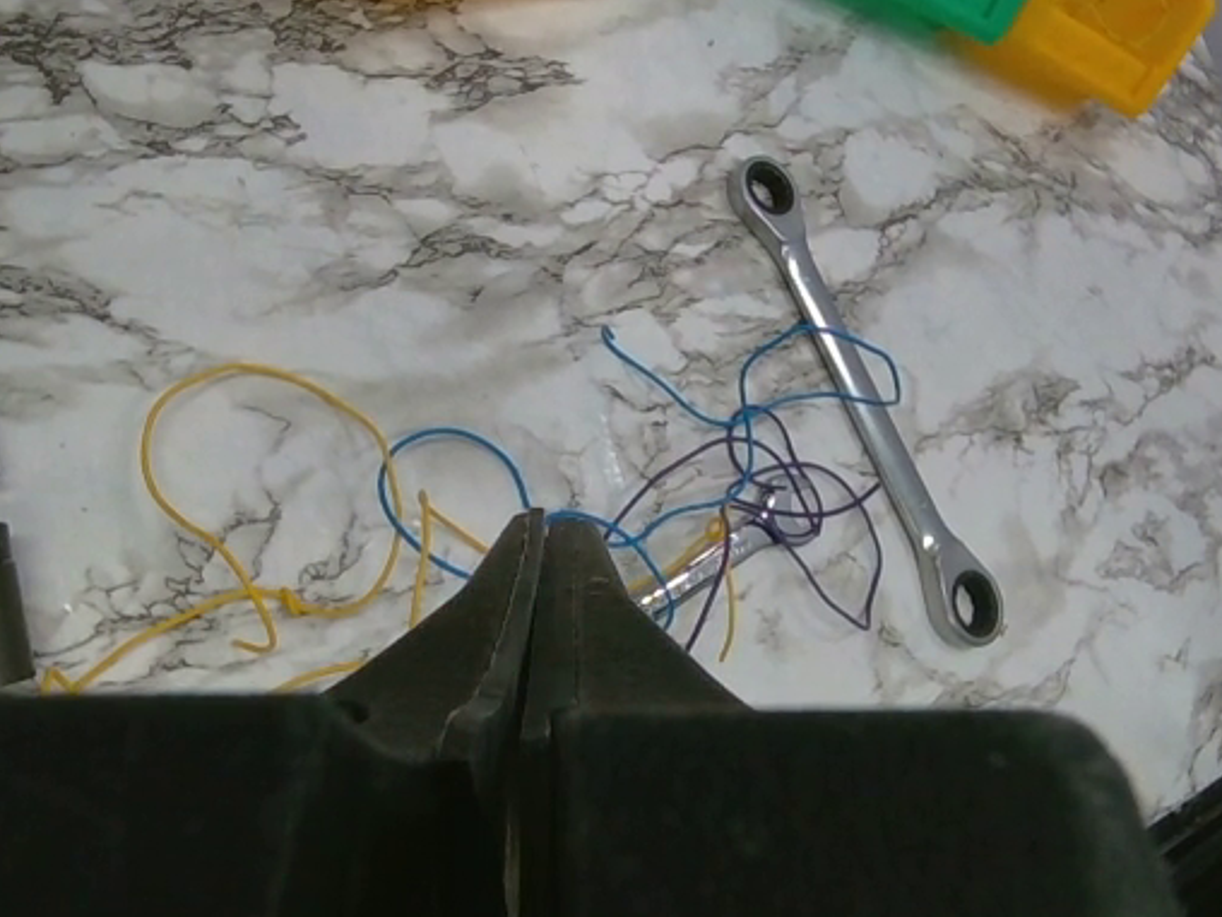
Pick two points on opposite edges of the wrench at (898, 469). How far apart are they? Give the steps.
True span ~ 23.2 cm
Endpoints: (750, 159), (982, 643)
Apparent span = sqrt((982 - 750)**2 + (643 - 159)**2) = 537 px
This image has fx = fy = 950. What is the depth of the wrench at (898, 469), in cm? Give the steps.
Depth = focal length * true span / apparent span = 950 * 23.2 / 537 = 41.0 cm
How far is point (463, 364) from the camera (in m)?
0.330
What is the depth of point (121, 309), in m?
0.281
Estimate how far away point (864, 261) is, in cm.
44.3
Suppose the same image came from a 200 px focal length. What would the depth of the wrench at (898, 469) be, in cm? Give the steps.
Depth = focal length * true span / apparent span = 200 * 23.2 / 537 = 8.6 cm
